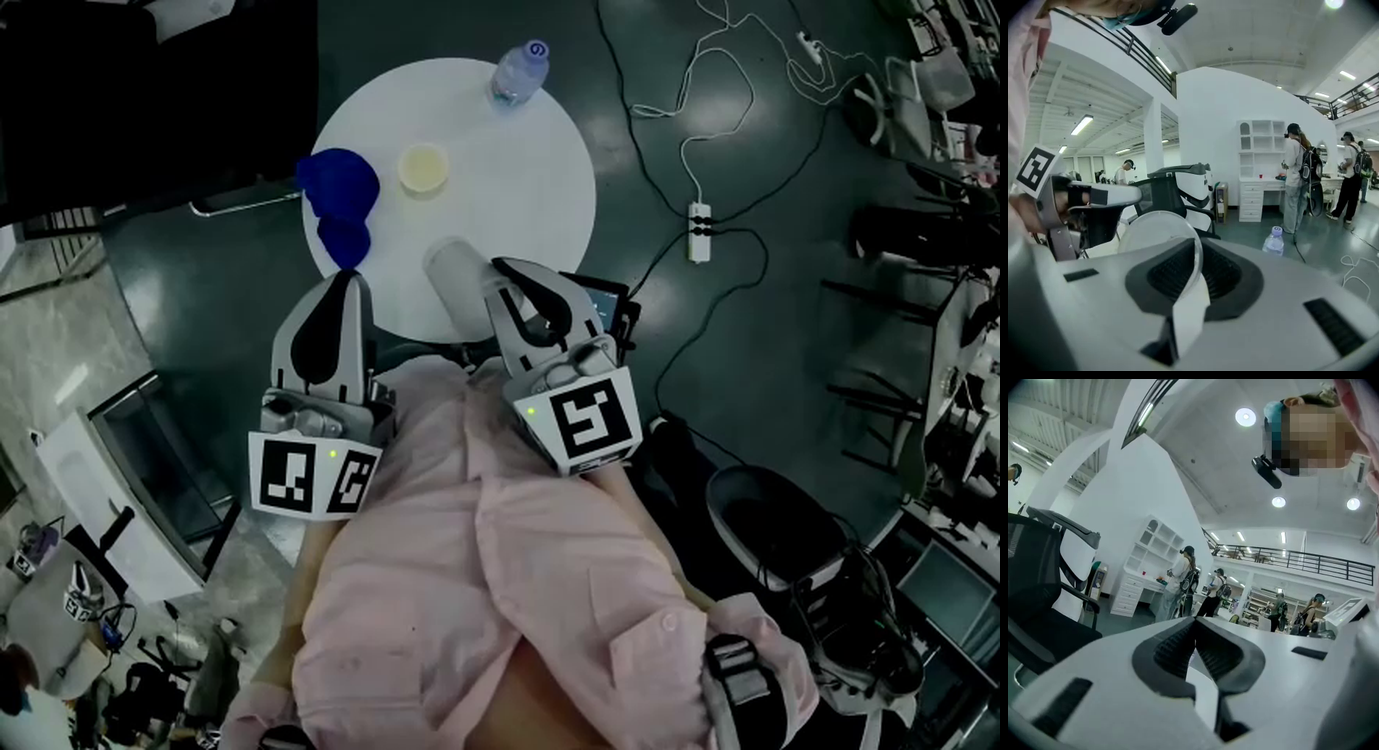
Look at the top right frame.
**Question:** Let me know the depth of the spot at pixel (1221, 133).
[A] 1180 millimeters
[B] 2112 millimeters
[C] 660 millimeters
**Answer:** [B] 2112 millimeters

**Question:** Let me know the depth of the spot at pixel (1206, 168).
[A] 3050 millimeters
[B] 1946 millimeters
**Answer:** [B] 1946 millimeters

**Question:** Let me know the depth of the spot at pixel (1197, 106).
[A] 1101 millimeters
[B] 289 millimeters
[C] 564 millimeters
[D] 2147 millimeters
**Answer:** [D] 2147 millimeters

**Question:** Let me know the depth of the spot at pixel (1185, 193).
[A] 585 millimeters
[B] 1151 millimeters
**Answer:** [B] 1151 millimeters

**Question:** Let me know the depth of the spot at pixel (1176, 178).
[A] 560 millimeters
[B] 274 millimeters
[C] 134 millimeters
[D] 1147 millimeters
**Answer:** [D] 1147 millimeters

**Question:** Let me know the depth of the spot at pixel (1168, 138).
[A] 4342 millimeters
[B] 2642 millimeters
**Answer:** [A] 4342 millimeters

